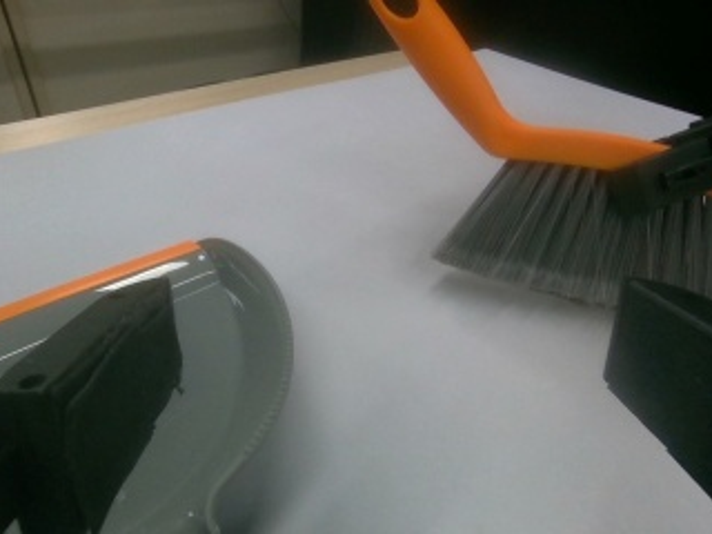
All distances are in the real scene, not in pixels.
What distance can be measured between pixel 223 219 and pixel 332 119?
0.576ft

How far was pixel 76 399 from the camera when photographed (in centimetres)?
6.1

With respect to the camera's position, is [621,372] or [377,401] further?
[377,401]

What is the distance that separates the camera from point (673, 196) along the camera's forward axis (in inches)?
8.31

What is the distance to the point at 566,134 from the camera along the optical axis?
0.737 feet

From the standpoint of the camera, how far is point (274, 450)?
17.8 centimetres

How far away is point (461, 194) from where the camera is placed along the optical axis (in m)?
0.341

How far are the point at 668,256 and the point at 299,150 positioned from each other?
0.251 m

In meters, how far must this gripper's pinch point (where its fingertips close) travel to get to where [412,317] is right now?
0.129

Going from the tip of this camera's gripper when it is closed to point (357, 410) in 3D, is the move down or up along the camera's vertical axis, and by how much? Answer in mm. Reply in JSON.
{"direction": "down", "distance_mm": 50}

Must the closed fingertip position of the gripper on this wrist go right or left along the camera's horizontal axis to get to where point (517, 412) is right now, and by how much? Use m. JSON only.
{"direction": "right", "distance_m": 0.061}

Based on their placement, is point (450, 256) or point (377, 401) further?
point (450, 256)

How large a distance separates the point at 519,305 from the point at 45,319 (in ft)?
0.746

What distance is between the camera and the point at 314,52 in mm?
1531

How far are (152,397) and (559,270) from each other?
0.671ft

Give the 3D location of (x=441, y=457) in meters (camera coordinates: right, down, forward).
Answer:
(0.032, 0.072, 0.183)

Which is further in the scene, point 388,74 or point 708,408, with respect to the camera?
point 388,74

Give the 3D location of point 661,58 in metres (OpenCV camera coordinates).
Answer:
(0.441, -0.300, 0.703)

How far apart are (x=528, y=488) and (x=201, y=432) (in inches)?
4.82

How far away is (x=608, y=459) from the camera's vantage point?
190mm

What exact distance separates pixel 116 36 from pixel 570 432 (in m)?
1.504

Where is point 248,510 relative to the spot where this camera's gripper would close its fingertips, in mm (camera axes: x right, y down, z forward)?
(-43, 74, 46)

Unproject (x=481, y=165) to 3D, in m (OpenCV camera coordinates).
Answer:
(0.098, -0.079, 0.380)

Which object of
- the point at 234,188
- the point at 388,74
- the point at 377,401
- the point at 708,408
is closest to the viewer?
the point at 708,408

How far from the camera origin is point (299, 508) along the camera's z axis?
0.163m

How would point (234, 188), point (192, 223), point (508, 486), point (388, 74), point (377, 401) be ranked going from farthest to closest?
point (388, 74)
point (234, 188)
point (192, 223)
point (377, 401)
point (508, 486)

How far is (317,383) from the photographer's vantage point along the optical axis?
203 mm
